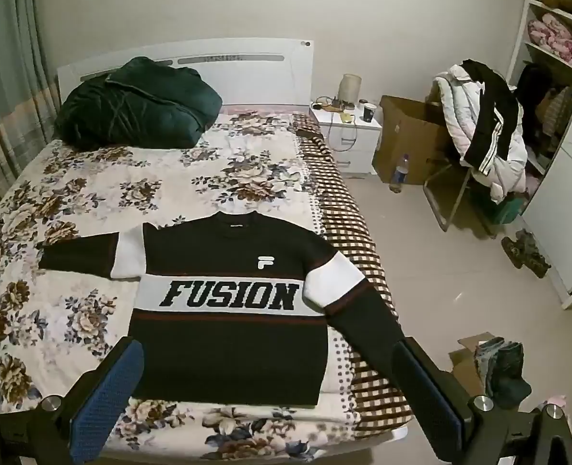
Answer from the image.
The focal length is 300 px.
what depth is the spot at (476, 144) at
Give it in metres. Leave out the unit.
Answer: 1.432
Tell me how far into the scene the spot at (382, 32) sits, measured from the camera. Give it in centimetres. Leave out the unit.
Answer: 166.0
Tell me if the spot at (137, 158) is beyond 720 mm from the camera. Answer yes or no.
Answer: Yes.
